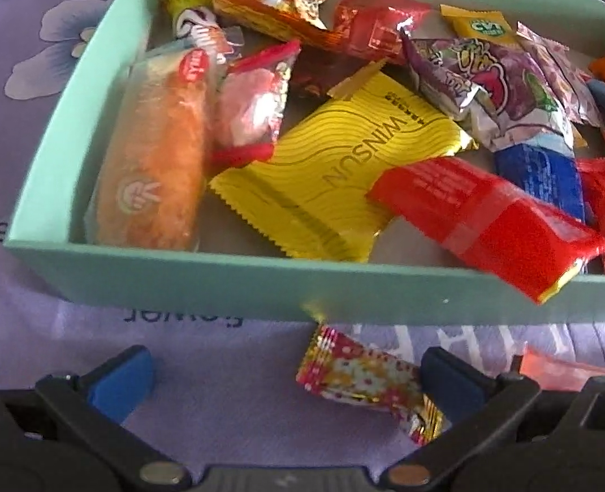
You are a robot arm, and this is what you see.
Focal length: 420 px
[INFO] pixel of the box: (393, 296)
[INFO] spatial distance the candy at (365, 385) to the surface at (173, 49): 7.1 inches
